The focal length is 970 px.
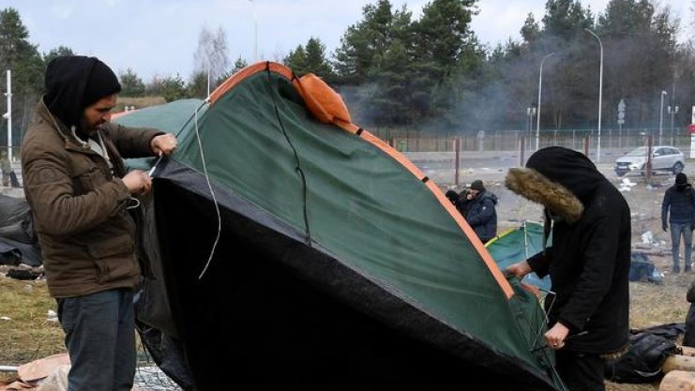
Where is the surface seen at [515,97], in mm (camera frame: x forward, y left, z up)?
(46780, -7930, 4604)

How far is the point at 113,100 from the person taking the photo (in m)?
3.75

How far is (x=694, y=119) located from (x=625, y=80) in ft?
39.0

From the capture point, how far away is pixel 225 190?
405 cm

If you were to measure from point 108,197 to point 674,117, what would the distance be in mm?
52353

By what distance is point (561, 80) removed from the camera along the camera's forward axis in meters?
48.9

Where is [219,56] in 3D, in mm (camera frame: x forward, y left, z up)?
(49157, 6443, 6995)

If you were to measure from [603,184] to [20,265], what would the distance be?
12.5m

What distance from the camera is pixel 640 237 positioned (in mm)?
19918

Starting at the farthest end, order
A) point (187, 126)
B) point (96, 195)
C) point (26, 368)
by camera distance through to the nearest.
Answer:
point (26, 368) → point (187, 126) → point (96, 195)

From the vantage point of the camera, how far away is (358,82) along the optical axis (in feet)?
151

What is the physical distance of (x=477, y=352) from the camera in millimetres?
4433

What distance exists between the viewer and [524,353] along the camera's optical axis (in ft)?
14.9

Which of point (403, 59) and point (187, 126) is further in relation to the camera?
point (403, 59)

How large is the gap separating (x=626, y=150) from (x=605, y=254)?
31635 mm

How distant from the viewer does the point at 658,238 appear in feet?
64.2

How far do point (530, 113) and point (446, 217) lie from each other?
39.4m

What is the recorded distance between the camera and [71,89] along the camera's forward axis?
11.9 ft

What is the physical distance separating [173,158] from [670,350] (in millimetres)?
5007

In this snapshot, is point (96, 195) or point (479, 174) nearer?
point (96, 195)

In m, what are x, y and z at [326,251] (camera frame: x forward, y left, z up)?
(4.15, 0.09, -0.24)

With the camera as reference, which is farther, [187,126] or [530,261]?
[530,261]

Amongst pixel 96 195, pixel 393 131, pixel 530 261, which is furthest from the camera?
pixel 393 131
